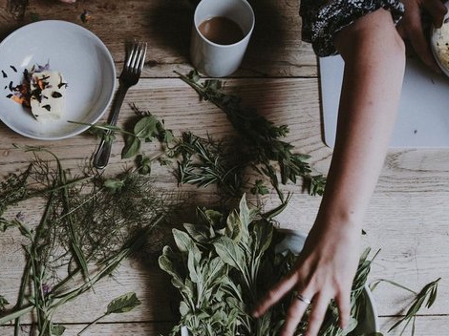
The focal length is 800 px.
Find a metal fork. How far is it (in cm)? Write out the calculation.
Pixel: (125, 84)
Edge pixels: (96, 168), (141, 41)
Apparent size = √((141 − 96)² + (168 − 41)²) = 135 px
Physical size ≈ 19.8 cm
Depth = focal length × physical size ÷ apparent size = 800 × 19.8 ÷ 135 = 117.3 cm
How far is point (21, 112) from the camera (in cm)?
115.8
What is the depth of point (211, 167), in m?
1.150
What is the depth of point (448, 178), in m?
1.166
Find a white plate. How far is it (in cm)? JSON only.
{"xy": [61, 58], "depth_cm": 118.2}
